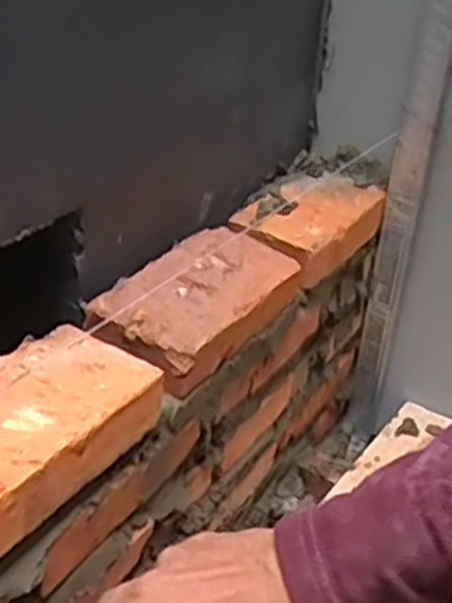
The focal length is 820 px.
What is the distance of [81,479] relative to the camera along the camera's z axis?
53.1 cm

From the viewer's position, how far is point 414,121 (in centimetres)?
81.6

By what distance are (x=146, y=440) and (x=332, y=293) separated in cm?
32.4

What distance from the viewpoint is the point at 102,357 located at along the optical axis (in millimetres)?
581

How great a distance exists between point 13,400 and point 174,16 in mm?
310

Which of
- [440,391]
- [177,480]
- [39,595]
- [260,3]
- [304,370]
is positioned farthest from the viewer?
[440,391]

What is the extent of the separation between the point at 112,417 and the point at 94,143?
7.98 inches

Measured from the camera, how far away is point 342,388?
39.66 inches

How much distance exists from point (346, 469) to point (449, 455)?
0.52 m

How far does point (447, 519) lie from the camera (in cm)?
36.3

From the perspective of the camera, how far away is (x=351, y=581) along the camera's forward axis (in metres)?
0.37

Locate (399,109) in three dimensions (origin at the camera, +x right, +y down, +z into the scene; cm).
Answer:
(17.7, -19.6, 82.5)

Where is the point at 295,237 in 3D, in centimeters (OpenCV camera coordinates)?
(6.6, -6.0, 76.4)

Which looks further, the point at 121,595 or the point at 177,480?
the point at 177,480

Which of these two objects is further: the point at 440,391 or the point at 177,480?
the point at 440,391

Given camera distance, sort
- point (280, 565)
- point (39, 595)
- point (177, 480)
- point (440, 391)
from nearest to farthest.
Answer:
point (280, 565)
point (39, 595)
point (177, 480)
point (440, 391)

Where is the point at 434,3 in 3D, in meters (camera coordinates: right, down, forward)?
(0.196, -0.280, 0.759)

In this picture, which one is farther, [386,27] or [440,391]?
[440,391]

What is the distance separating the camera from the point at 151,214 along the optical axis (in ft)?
2.29

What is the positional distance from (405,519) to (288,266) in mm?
377

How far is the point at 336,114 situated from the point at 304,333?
0.25 m

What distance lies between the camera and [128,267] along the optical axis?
69.4 cm

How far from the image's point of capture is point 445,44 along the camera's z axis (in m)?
0.78
